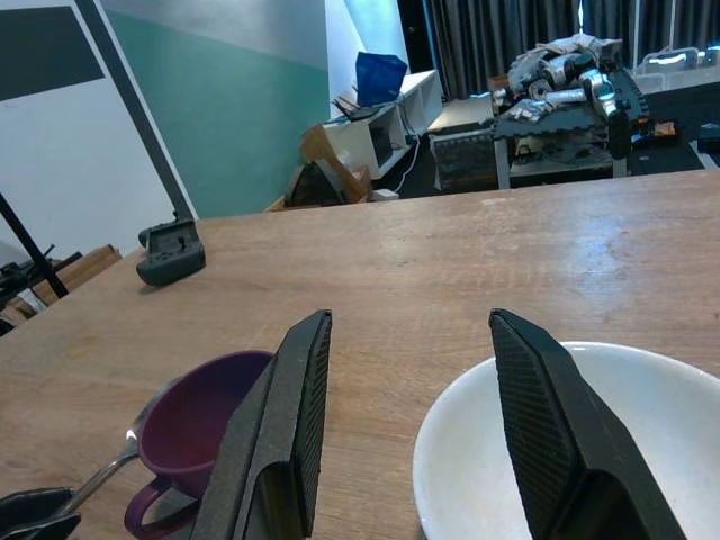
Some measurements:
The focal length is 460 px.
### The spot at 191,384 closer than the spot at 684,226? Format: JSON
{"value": true}

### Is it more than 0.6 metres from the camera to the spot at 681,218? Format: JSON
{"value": false}

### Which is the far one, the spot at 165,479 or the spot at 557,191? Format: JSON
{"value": "spot at 557,191"}

